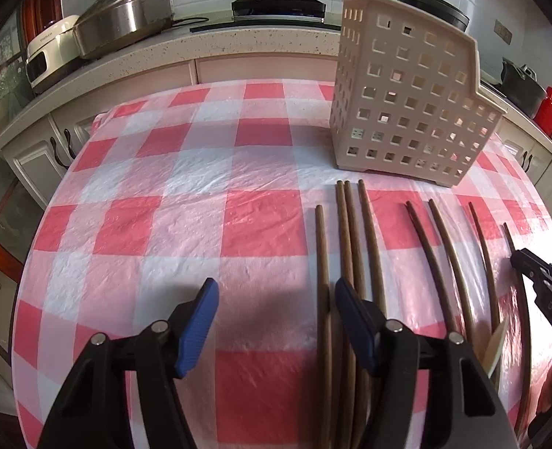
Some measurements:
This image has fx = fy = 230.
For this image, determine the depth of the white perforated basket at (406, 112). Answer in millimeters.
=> I'd estimate 134 millimeters.
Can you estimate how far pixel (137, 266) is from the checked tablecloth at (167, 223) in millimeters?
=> ~40 millimeters
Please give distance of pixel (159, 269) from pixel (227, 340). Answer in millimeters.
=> About 65 millimeters.
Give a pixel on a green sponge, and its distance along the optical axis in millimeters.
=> I don't see a green sponge.
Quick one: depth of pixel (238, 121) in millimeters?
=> Estimated at 238 millimeters.
